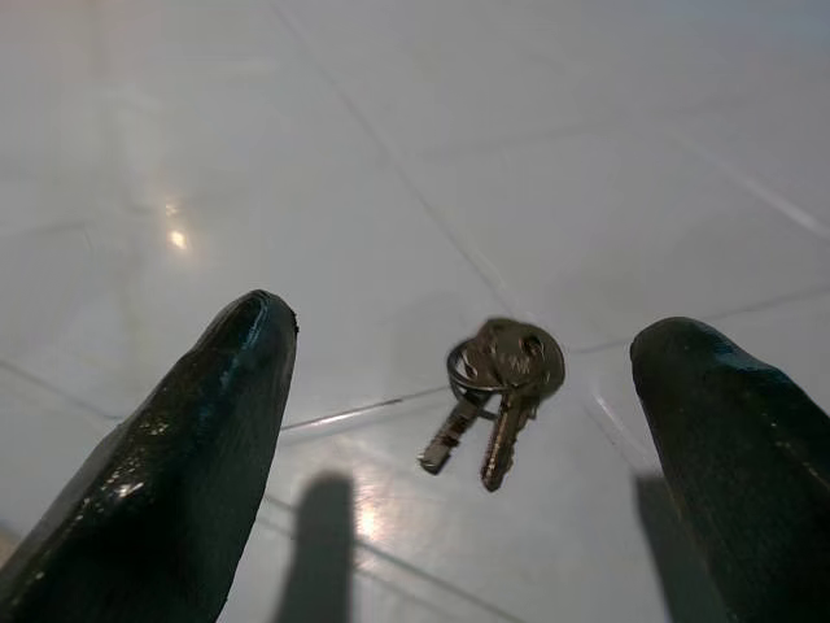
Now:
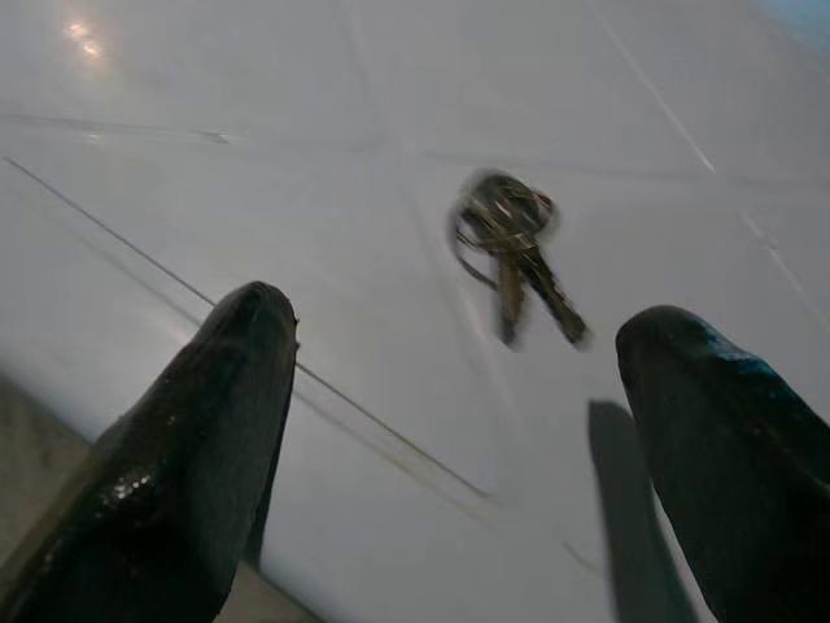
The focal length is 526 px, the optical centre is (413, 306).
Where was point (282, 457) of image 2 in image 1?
out of view
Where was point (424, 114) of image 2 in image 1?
[553, 302]
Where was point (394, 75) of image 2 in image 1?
[511, 270]
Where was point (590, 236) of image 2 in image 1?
hidden
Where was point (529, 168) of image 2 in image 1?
hidden
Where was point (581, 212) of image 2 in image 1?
hidden
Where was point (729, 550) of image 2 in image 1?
on the gripper
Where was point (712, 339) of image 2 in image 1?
on the gripper
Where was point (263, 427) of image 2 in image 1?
on the gripper
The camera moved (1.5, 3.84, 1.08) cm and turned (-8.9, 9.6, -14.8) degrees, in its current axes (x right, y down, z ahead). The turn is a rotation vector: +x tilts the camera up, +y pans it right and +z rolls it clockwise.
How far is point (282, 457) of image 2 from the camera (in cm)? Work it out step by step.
Match in image 1: out of view, so can't triangulate
Depth by eye ≈ 9.4 cm
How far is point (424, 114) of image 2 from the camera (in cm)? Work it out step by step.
Match in image 1: (553, 302)
Lens distortion: small
Without the rotation = (553, 302) rotated by (8.9, -9.6, 14.8) degrees = (470, 246)
Parallax in y = 246 - 114 = 132 px
Pixels from centre = 246 - 306 = -60 px
Depth = (focal length * move down - pixels from centre * move ahead) / parallax = (526 * 3.84 - (-60) * 1.08) / 132 = (2019.84 - (-64.8)) / 132 = 2084.64 / 132 = 15.8 cm
